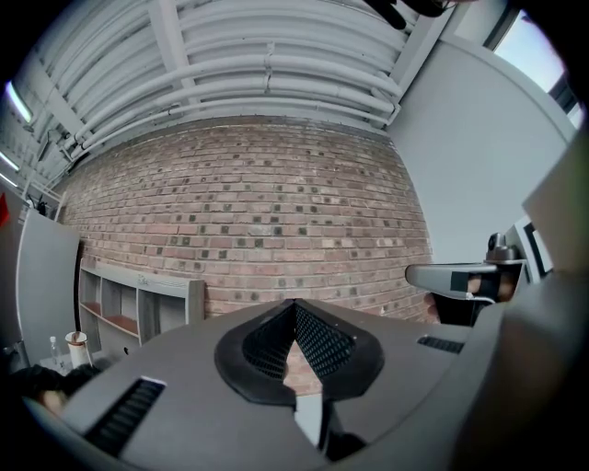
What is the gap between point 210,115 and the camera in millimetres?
870

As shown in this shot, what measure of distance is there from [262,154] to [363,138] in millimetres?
902

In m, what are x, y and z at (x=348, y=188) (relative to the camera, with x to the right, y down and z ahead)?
(0.330, -0.276, 0.784)

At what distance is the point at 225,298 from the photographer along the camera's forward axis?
1.759 ft

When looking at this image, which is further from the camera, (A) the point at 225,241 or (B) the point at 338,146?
(B) the point at 338,146

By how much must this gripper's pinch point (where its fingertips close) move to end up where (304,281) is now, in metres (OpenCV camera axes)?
(0.039, 0.161, 0.488)

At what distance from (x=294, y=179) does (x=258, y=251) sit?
0.439m

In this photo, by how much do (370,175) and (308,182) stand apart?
0.472m

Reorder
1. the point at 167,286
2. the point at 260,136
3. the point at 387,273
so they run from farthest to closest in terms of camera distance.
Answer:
1. the point at 260,136
2. the point at 387,273
3. the point at 167,286

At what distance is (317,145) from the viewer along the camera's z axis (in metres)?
0.871

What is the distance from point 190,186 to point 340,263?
910 millimetres

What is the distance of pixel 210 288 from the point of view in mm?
539

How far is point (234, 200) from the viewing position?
0.673 metres

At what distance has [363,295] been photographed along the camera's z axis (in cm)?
60.8

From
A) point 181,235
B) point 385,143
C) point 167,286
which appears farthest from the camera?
point 385,143

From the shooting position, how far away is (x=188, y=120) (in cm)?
85.6

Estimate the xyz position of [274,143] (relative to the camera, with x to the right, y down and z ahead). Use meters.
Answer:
(-0.125, -0.608, 0.832)

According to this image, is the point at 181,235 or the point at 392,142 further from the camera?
the point at 392,142

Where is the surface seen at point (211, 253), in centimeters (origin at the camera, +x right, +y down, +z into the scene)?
(-37.8, 9.1, 58.4)

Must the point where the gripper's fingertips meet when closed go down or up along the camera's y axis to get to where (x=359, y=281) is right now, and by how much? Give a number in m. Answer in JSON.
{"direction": "down", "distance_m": 0.179}

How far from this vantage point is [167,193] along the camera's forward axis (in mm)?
640

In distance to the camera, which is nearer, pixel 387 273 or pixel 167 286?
pixel 167 286

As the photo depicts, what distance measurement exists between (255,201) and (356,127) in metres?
1.204

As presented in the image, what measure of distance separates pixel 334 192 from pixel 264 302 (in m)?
0.669

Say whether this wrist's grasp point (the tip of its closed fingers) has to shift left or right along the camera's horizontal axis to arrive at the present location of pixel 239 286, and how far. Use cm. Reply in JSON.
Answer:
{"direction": "left", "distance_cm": 24.0}

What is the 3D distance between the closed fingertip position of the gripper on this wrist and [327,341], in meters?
0.050

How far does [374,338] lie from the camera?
0.045m
